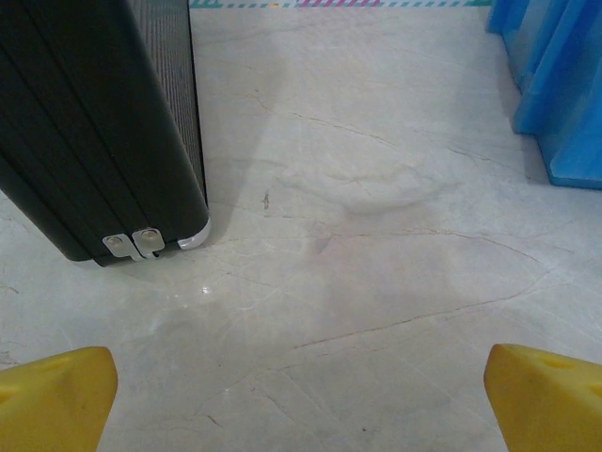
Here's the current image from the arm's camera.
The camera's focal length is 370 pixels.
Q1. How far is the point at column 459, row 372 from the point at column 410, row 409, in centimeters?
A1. 2.4

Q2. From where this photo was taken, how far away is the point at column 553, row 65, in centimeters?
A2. 18.4

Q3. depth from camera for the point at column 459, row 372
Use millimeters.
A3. 139

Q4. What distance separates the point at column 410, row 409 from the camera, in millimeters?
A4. 133

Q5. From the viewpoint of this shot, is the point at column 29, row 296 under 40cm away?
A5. Yes

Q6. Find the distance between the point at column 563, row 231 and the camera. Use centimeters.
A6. 17.7

